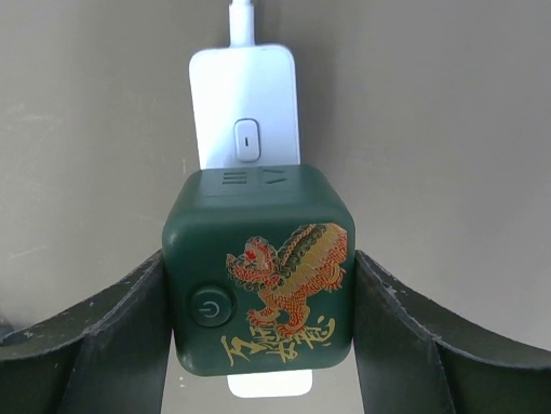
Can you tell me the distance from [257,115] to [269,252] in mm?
76

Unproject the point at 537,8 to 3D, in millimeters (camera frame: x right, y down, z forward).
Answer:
(118, -89, 187)

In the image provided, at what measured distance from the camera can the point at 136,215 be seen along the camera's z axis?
0.22m

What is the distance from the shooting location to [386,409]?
0.10 m

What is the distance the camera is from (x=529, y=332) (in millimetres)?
240

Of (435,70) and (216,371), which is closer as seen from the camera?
(216,371)

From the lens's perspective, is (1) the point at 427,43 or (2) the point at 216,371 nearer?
(2) the point at 216,371

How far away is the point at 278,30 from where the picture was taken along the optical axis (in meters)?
0.19

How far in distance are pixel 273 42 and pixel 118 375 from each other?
156mm

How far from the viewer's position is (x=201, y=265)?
0.12 meters

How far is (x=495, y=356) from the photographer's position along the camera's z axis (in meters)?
0.07

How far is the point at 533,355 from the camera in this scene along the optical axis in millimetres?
67

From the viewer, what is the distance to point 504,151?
0.682ft

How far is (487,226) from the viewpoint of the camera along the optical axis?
0.22m

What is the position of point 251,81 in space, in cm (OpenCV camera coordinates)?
(-1.0, -5.1, 17.2)

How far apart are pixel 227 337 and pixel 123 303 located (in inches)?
1.72

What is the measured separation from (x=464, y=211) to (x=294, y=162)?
99 mm

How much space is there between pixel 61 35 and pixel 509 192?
23.1cm

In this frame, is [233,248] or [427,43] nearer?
[233,248]

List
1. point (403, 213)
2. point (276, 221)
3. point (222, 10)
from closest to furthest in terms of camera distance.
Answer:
point (276, 221) < point (222, 10) < point (403, 213)

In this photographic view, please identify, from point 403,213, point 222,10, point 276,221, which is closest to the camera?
point 276,221

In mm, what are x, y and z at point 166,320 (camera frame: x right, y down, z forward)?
(-32, 33, 125)

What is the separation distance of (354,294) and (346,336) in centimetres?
1.4
